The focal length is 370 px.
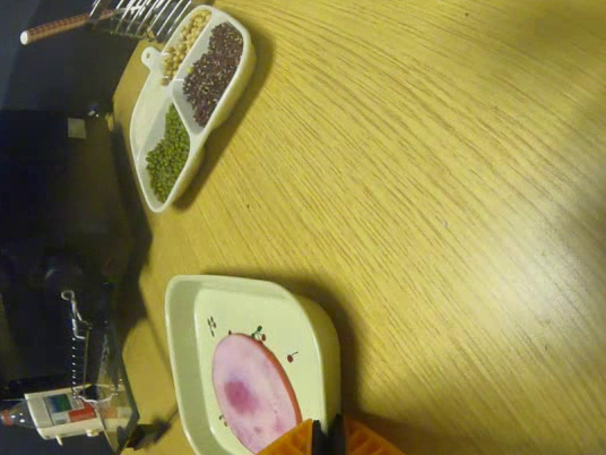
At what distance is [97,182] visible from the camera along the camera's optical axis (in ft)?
1.141

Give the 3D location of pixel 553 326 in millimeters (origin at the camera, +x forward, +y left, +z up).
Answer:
(91, -79, -33)

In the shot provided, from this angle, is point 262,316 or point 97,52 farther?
point 97,52

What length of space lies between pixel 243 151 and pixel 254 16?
0.120 metres

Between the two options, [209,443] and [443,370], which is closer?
[443,370]

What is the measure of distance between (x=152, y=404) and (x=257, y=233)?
12.12 inches

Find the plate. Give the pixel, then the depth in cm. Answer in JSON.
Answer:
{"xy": [195, 353], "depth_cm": 23.5}

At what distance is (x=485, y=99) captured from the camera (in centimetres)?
11.3

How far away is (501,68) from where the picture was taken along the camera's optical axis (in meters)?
0.108

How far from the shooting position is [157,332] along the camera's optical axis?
31.5 centimetres

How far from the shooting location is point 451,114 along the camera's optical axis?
12.3 cm

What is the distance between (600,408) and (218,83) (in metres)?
0.269

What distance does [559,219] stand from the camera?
0.306ft

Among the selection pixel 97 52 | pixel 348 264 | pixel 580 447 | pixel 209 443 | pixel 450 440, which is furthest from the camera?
pixel 97 52

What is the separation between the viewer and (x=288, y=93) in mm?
189

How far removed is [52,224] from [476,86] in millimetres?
339

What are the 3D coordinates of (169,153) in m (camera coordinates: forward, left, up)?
(0.265, 0.104, 0.067)

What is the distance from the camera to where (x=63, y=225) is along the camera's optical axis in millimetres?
284
